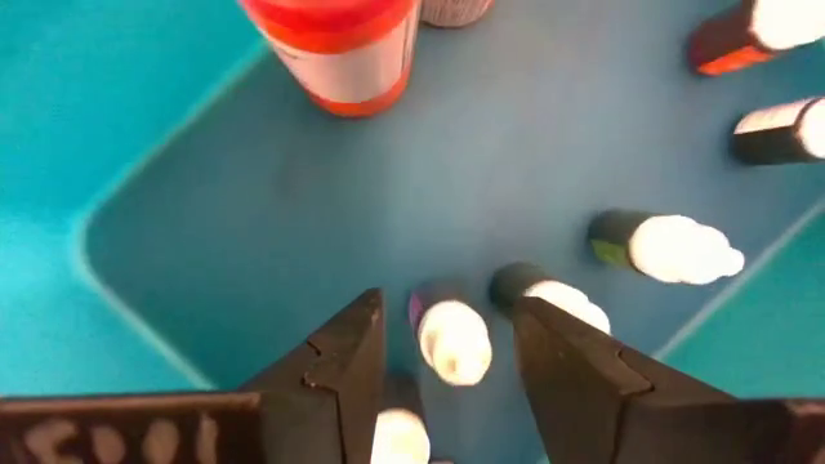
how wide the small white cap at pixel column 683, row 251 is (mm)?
17 millimeters.

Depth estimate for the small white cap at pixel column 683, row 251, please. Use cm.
10.3 centimeters.

